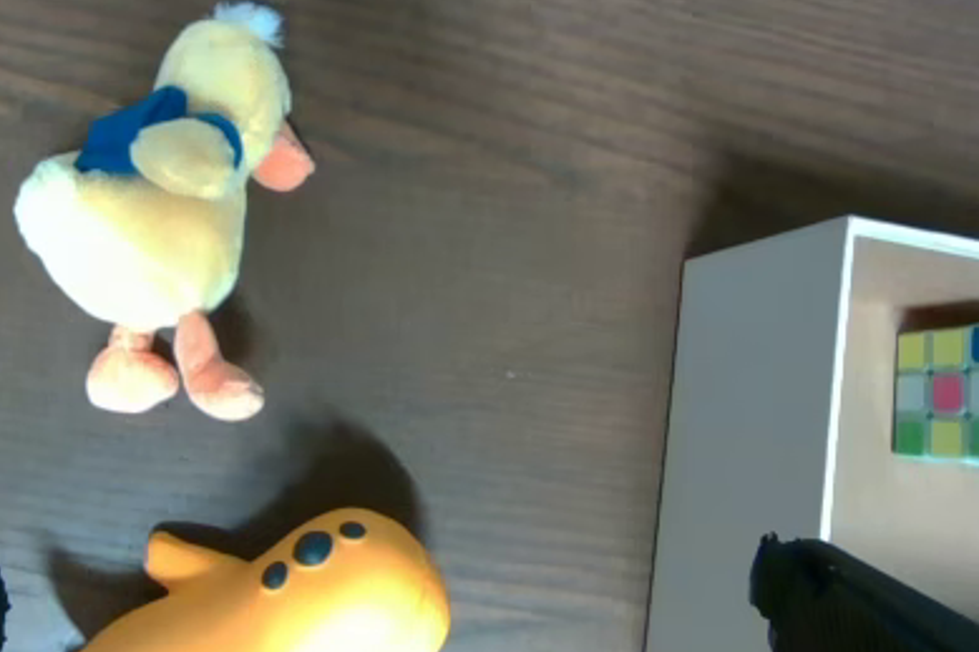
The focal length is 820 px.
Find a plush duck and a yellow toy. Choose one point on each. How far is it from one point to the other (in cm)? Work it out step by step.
Plush duck: at (132, 205), depth ≈ 26.2 cm
Yellow toy: at (300, 630), depth ≈ 25.8 cm
Difference across the image ≈ 14.5 cm
Depth difference = 26.2 - 25.8 = 0.4 cm
Straight-line distance = sqrt(difference across the image^2 + depth difference^2) = sqrt(14.5^2 + 0.4^2) = 14.5 cm
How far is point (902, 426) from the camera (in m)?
0.361
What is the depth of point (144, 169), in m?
0.249
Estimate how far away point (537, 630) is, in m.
0.333
